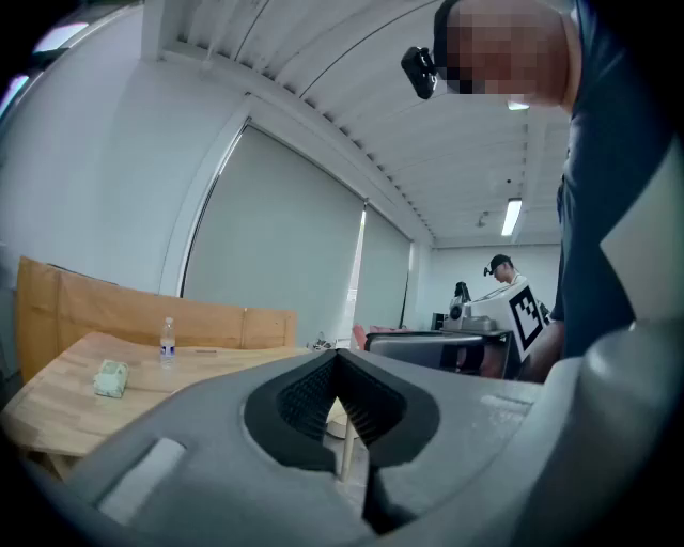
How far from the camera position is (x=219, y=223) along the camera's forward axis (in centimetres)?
102.4

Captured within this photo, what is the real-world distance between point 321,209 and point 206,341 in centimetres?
157.6

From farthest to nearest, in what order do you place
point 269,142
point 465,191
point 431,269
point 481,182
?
1. point 431,269
2. point 465,191
3. point 481,182
4. point 269,142

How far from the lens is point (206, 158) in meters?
0.776

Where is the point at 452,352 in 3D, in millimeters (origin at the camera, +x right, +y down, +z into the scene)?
(92, 67, 110)

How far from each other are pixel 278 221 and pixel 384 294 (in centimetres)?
199.8

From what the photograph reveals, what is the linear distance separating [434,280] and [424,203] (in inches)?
77.02

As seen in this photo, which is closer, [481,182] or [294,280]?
[294,280]

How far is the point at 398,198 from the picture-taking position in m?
2.438

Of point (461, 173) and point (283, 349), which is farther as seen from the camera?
point (461, 173)

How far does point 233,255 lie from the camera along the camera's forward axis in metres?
1.110

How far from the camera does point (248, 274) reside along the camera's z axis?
1.196 meters

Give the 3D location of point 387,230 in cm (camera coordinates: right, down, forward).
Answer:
(81.5, -73.0, 272.2)

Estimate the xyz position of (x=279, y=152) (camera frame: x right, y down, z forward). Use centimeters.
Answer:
(-61.2, -119.4, 133.5)

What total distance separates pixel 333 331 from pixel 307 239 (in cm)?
111.0

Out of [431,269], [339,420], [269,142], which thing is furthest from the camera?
[431,269]

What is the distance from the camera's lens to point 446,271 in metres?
3.532

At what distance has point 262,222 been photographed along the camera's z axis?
4.161ft

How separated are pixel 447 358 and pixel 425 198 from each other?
3067mm

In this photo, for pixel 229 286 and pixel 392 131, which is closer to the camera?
pixel 229 286

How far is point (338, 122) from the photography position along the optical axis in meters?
1.446

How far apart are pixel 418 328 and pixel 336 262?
265.4 centimetres

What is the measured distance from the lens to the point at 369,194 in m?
2.207
